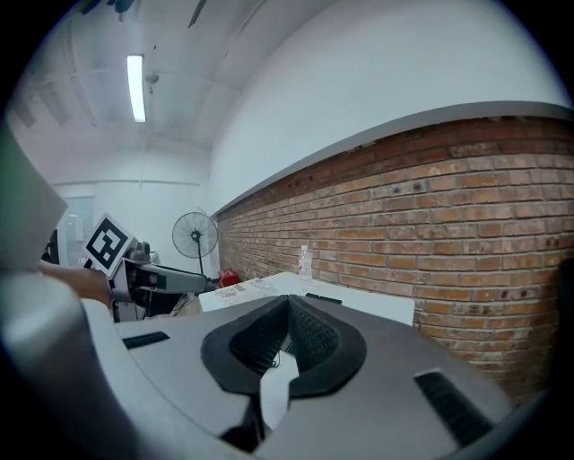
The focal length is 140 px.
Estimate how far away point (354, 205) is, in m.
0.612
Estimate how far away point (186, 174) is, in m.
2.467
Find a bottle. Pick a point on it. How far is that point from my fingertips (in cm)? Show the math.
Where the fingertips would meet: pixel (279, 293), depth ≈ 10.7 cm
Bottle: pixel (306, 260), depth ≈ 65.2 cm
Ahead = object depth − fingertip depth = 65.2 − 10.7 = 54.5 cm
Right of the fingertips ≈ 9.9 cm
Down from the fingertips ≈ 10.2 cm
Distance = √(ahead² + right² + down²) = √(54.5² + 9.9² + 10.2²) = 56.3 cm
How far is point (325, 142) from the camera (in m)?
0.557
